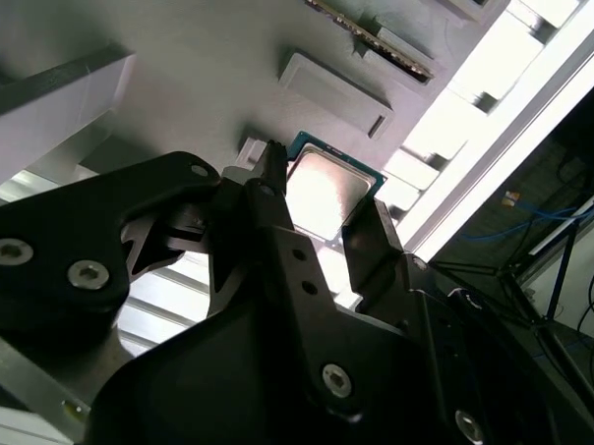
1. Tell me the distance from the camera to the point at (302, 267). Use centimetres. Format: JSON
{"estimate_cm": 8.8}
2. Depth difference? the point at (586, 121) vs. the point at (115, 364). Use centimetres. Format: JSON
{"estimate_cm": 96.7}
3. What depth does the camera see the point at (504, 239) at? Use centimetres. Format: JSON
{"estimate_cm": 129.3}
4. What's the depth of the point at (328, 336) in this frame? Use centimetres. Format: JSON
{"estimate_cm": 7.4}
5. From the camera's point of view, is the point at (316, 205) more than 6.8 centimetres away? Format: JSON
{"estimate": true}
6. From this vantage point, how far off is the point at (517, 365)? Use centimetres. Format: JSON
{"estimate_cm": 9.4}
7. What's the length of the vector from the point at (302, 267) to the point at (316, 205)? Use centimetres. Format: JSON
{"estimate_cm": 6.9}
